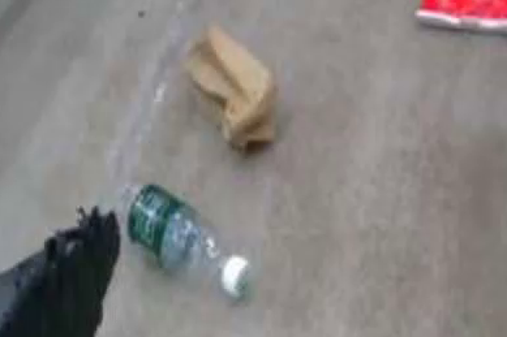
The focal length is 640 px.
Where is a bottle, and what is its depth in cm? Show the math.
Pixel: (184, 238)
Edge pixels: (128, 194), (242, 298)
Size in the image = √((242 − 128)² + (298 − 194)²) = 154 px
True size ≈ 16.2 cm
Distance = focal length × true size ÷ size in the image = 640 × 16.2 ÷ 154 = 67.3 cm
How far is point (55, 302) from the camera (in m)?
0.098
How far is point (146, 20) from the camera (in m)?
1.026
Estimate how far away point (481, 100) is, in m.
0.813
